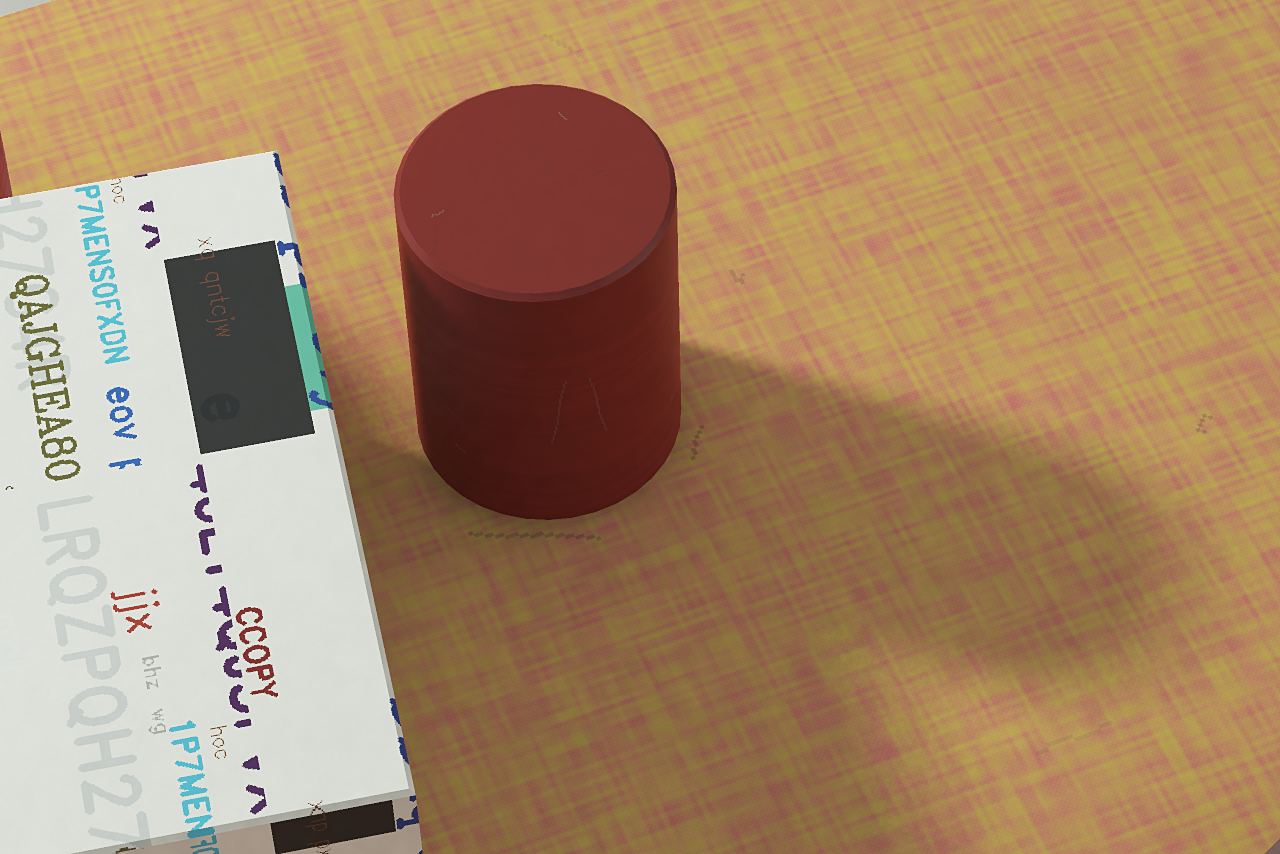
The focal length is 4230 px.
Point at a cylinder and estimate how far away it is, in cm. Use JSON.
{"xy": [541, 299], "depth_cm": 66.4}
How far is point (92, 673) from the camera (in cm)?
61.0
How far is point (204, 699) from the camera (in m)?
0.607
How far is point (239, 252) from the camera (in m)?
0.656
